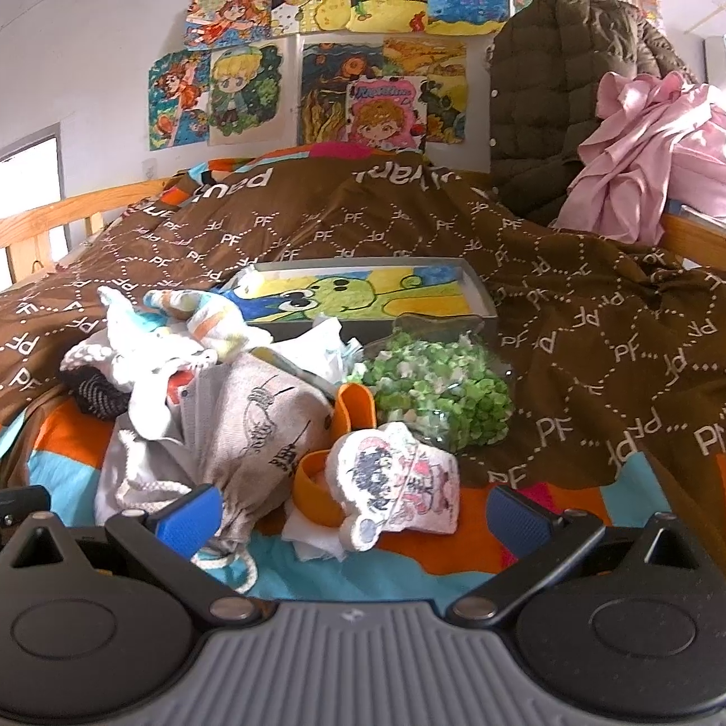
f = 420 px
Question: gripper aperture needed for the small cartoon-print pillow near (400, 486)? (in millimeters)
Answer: approximately 60 millimeters

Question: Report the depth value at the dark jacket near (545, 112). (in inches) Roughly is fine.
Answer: approximately 27 inches

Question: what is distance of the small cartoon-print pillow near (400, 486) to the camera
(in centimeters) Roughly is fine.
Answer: approximately 22 centimeters

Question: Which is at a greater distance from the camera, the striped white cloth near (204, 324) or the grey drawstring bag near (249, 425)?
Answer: the striped white cloth

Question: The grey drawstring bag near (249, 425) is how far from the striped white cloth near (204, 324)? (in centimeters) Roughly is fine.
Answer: approximately 10 centimeters

